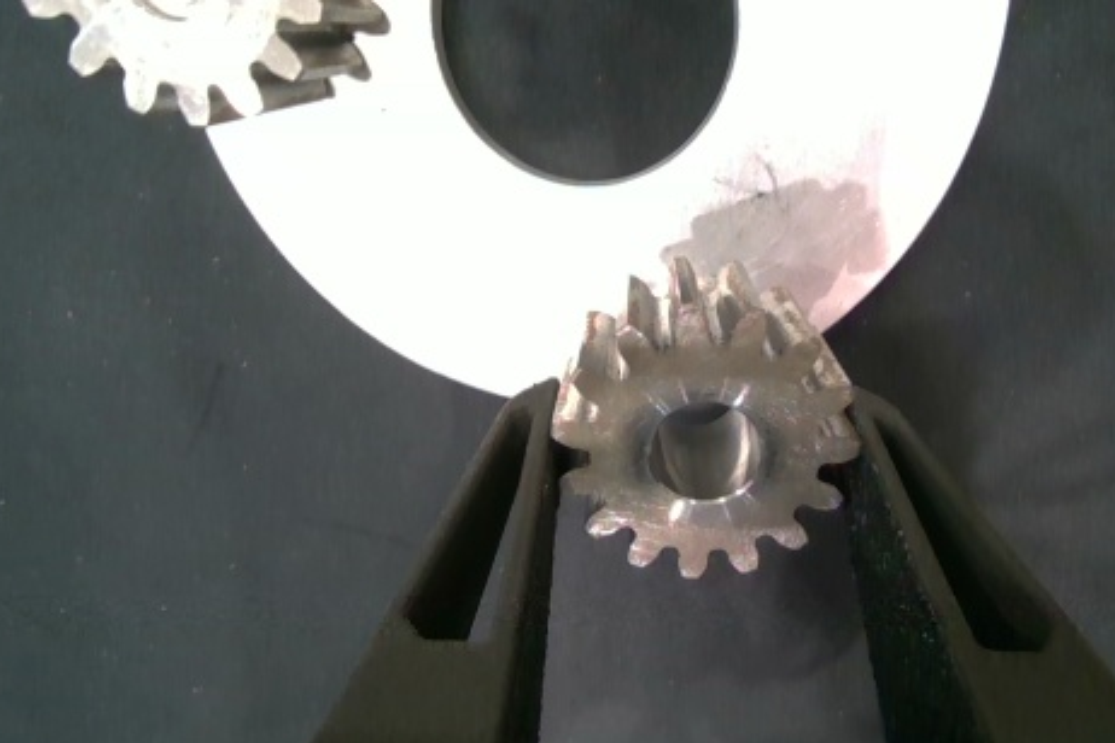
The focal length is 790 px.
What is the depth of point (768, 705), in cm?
20.7
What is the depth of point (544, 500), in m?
0.099
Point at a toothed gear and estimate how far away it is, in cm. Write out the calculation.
Pixel: (730, 471)
Endpoints: (565, 488), (831, 355)
Size in pixels = sqrt((831 - 565)^2 + (488 - 355)^2) = 297 px
Physical size ≈ 4.1 cm
Depth = focal length * physical size / size in pixels = 790 * 4.1 / 297 = 10.9 cm
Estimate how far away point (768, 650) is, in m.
0.198
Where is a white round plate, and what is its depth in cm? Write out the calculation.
Pixel: (462, 252)
Endpoints: (244, 197), (940, 197)
Size in pixels = 940 - 244 = 696 px
Physical size ≈ 12.6 cm
Depth = focal length * physical size / size in pixels = 790 * 12.6 / 696 = 14.3 cm
